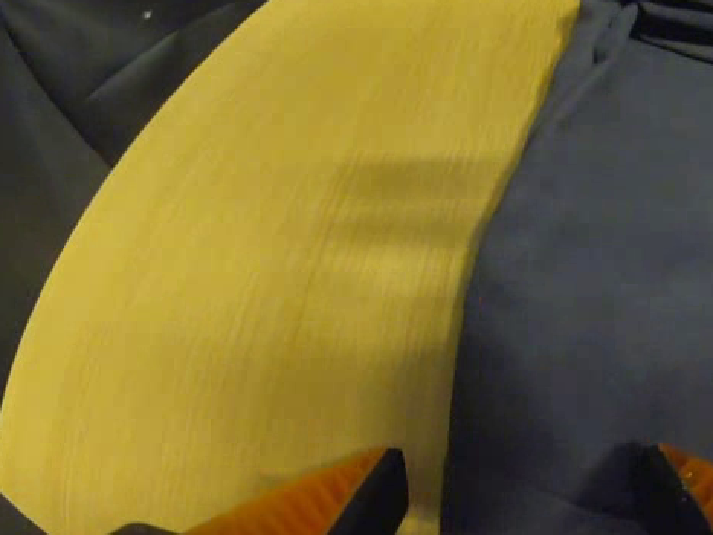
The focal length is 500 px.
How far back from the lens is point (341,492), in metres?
Around 0.116m.
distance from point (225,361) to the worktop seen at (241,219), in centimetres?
Estimated: 8.4cm.
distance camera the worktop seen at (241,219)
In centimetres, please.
Roughly 24.9cm.
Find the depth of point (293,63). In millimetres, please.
Somewhere near 334mm.
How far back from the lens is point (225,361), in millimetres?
The depth is 204mm.
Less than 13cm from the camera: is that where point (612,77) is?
No
